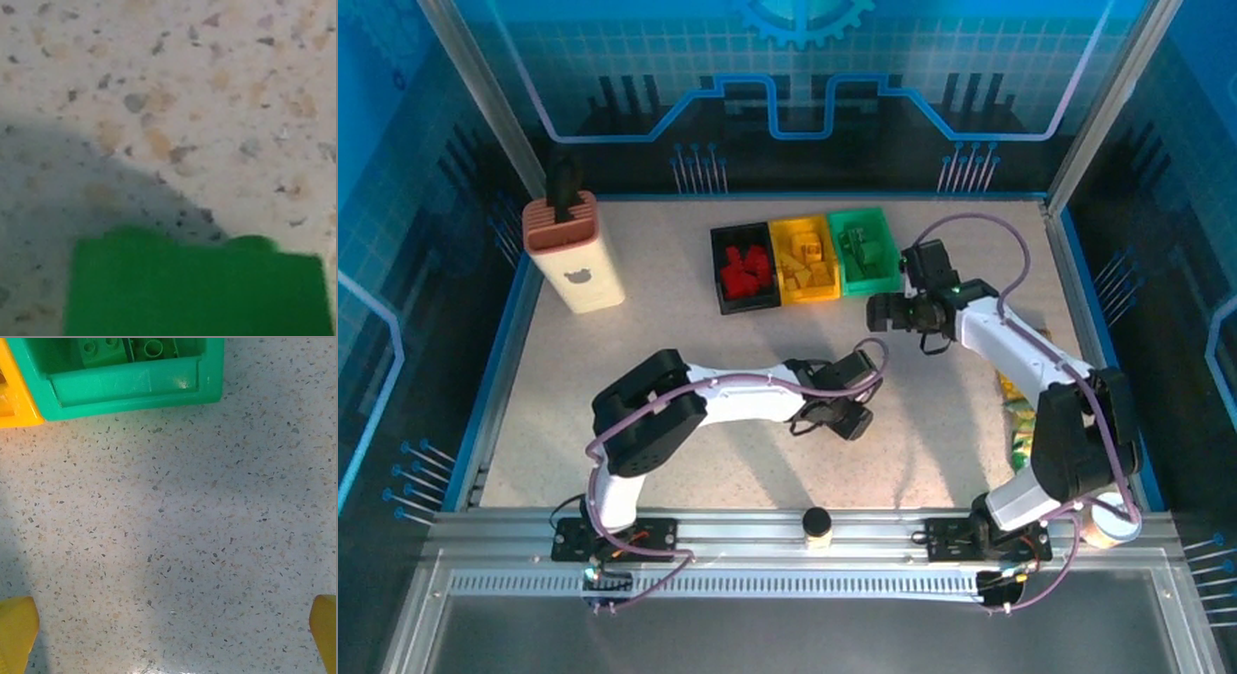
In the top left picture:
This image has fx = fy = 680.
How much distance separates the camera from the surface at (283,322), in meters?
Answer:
0.076 m
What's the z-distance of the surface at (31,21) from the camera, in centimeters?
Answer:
9.3 cm
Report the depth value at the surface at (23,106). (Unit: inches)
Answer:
3.7 in
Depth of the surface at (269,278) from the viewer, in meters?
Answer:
0.079 m
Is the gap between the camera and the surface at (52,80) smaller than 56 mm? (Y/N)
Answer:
N
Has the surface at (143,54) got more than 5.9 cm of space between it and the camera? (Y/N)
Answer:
Y
